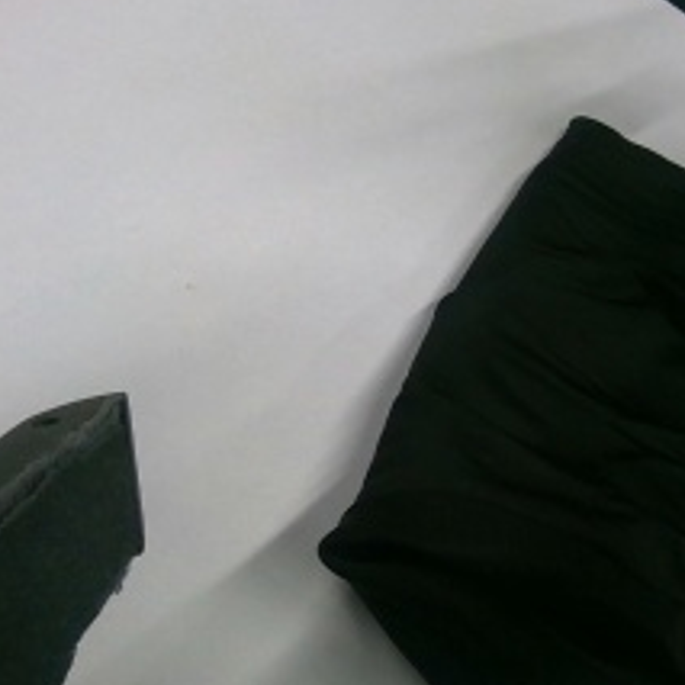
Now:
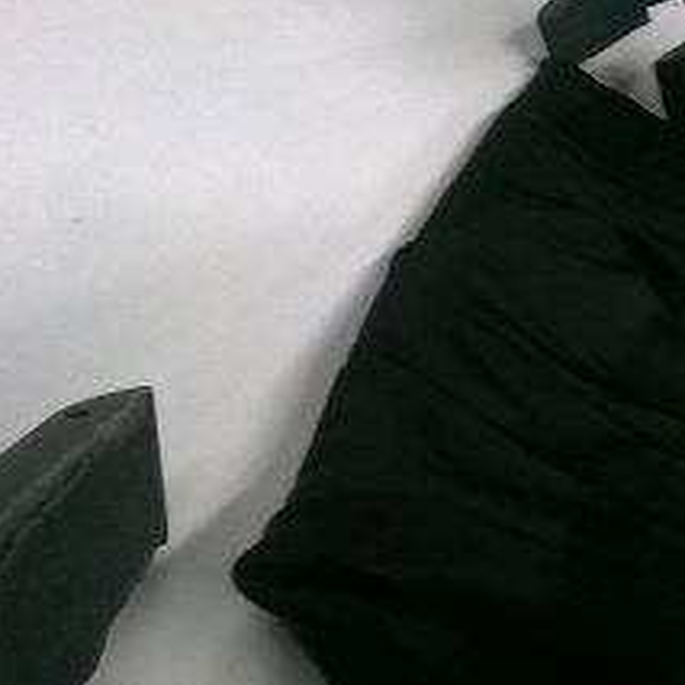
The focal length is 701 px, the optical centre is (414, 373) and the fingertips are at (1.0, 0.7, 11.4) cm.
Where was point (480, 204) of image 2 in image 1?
[510, 257]
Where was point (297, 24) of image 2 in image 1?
[355, 107]
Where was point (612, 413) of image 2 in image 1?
[623, 430]
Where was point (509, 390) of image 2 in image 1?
[538, 414]
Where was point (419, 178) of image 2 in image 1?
[463, 234]
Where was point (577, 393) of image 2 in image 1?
[598, 416]
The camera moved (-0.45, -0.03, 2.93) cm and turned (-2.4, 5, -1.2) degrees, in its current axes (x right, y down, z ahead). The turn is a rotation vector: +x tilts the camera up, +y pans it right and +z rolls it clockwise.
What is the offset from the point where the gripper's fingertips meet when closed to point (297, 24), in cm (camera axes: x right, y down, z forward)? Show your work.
Same point in image 1: (355, 107)
Lens distortion: small
With the camera's turn undone = (355, 107) rotated by (2.4, -5, 1.2) degrees = (297, 68)
Shift in y = 68 - 24 = 44 px
Pixels from centre = 68 - 373 = -305 px
Depth = (focal length * move down - pixels from centre * move ahead) / shift = (701 * (-0.03) - (-305) * 2.93) / 44 = (-21.03 - (-893.65)) / 44 = 872.62 / 44 = 19.8 cm
Right of the camera = (x - centre x) * depth / focal length = (297 - 414) * 19.8 / 701 = -3.3 cm
Down from the camera = (y - centre y) * depth / focal length = (24 - 373) * 19.8 / 701 = -9.9 cm
From the fingertips = (right, down, depth) - fingertips = (-3.3, -9.9, 19.8) - (1.0, 0.7, 11.4) = (-4.3, -10.6, 8.4) cm
Between the fingers? no
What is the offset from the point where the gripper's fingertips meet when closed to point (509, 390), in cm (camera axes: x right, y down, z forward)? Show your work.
Same point in image 1: (538, 414)
Lens distortion: small
With the camera's turn undone = (538, 414) rotated by (2.4, -5, 1.2) degrees = (475, 386)
Shift in x = 475 - 509 = -34 px
Pixels from centre = 475 - 414 = 61 px
Depth = (focal length * move right - pixels from centre * move ahead) / shift = (701 * (-0.45) - 61 * 2.93) / (-34) = (-315.45 - 178.73) / (-34) = -494.18 / (-34) = 14.5 cm
Right of the camera = (x - centre x) * depth / focal length = (509 - 414) * 14.5 / 701 = 2.0 cm
Down from the camera = (y - centre y) * depth / focal length = (390 - 373) * 14.5 / 701 = 0.4 cm
From the fingertips = (right, down, depth) - fingertips = (2.0, 0.4, 14.5) - (1.0, 0.7, 11.4) = (1.0, -0.3, 3.1) cm
Between the fingers? no
